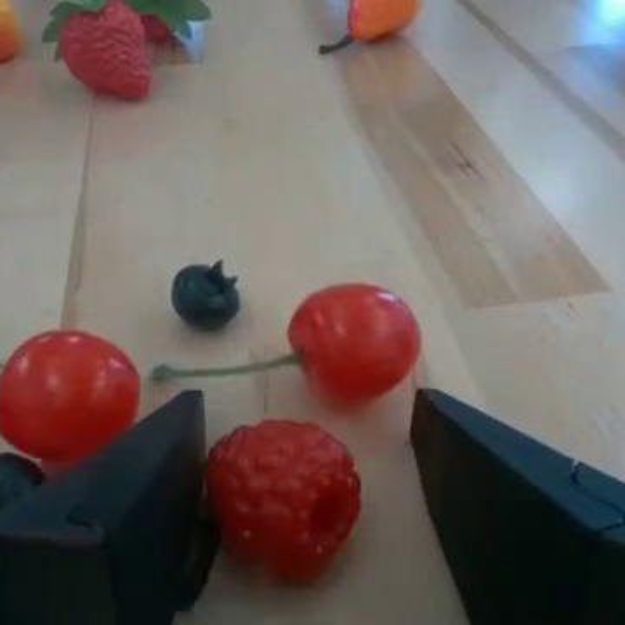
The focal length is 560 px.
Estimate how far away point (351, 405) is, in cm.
11.6
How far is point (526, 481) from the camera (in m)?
0.069
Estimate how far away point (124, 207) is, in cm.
16.4
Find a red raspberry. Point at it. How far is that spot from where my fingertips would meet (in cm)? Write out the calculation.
Where the fingertips would meet: at (319, 416), depth: about 11.0 cm
Red raspberry: at (282, 474), depth: about 8.6 cm
Forward = object depth - fingertip depth = 8.6 - 11.0 = -2.4 cm
Right of the fingertips: about -0.8 cm
Down from the fingertips: about 0.5 cm
Straight-line distance = sqrt(forward^2 + right^2 + down^2) = sqrt((-2.4)^2 + (-0.8)^2 + 0.5^2) = 2.6 cm
